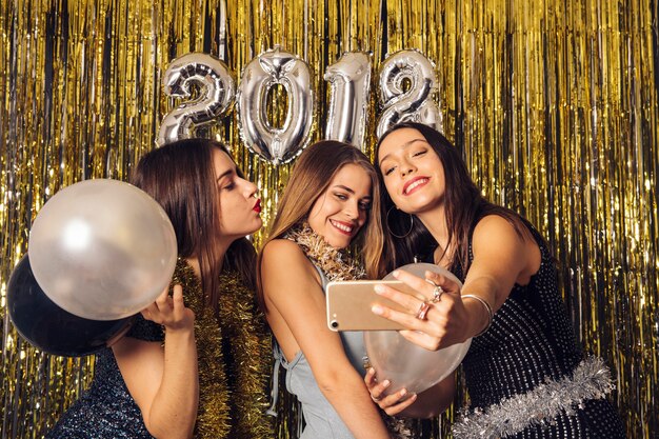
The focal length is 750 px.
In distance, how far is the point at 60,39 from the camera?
2.91 m

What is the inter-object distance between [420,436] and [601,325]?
33.3 inches

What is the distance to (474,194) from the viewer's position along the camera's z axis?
1.98 m

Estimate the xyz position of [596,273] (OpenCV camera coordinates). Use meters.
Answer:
(1.06, 0.21, 2.96)

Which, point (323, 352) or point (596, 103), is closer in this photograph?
point (323, 352)

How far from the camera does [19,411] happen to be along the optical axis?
2.76 meters

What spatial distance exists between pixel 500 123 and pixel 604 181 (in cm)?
47

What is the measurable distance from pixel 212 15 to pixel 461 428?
194cm

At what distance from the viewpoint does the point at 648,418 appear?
9.57 ft

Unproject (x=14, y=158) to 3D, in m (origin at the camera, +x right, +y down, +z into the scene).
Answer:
(-1.20, -0.23, 2.83)

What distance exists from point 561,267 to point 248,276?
56.9 inches

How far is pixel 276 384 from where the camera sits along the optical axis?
2.09 metres

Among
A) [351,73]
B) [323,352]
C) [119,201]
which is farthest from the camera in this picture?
[351,73]

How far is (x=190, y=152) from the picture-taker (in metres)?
1.89

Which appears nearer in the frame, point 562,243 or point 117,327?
point 117,327

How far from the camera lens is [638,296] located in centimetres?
296

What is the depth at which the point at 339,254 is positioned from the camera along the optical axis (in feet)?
6.66

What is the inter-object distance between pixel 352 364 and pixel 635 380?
5.23 feet

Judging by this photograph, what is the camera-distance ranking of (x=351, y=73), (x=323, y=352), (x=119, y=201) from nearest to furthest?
(x=119, y=201)
(x=323, y=352)
(x=351, y=73)

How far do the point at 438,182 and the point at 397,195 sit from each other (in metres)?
0.12

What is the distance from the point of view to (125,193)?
1373mm

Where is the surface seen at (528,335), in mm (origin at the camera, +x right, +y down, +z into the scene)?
(462, 268, 1728)
